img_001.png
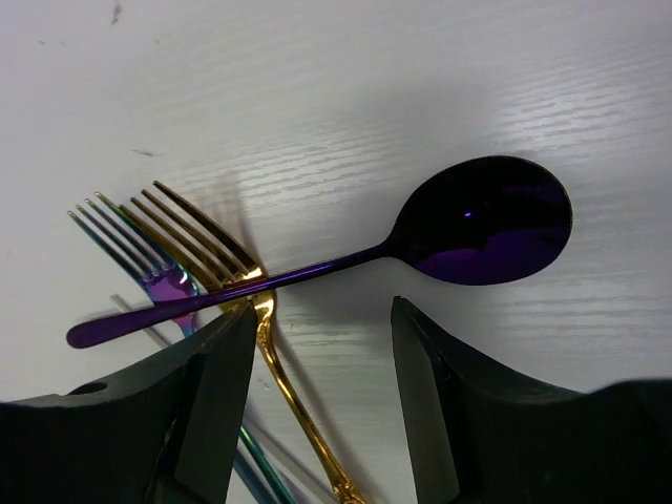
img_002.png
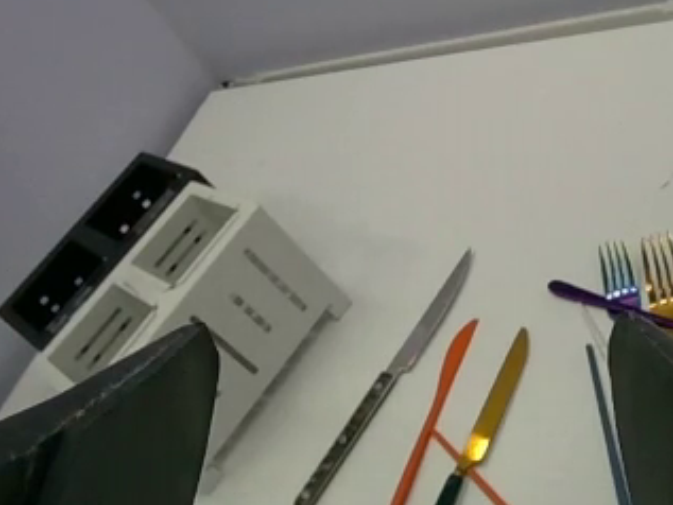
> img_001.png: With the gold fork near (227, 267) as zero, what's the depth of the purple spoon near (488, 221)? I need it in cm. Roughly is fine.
-3 centimeters
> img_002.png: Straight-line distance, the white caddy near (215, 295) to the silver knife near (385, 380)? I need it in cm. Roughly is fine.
14 centimeters
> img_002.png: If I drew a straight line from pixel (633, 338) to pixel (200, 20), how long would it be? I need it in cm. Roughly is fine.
102 centimeters
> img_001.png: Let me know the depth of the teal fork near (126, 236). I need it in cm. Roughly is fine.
17 centimeters
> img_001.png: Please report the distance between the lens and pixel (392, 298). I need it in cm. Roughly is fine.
15 centimeters
